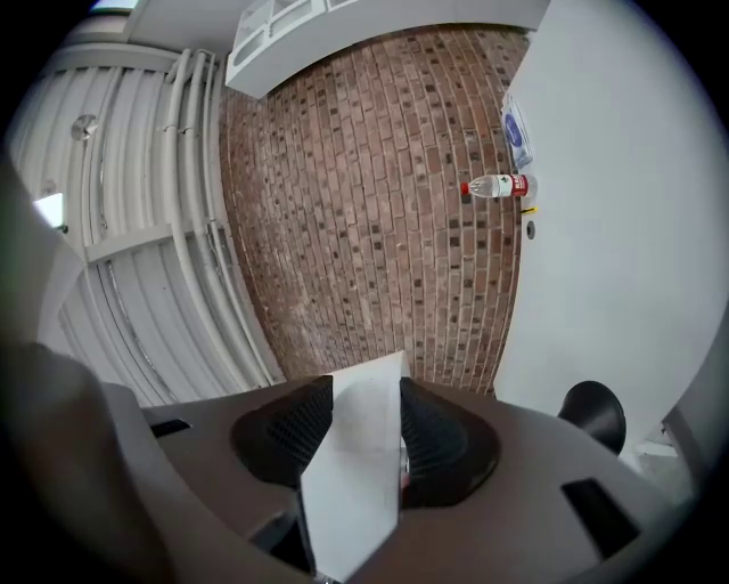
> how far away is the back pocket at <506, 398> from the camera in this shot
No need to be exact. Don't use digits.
back pocket not visible
> Work out how far pixel <473, 372> is from the brick wall at <376, 205>. No need to be exact. Don't use digits.
one thousand sixty millimetres
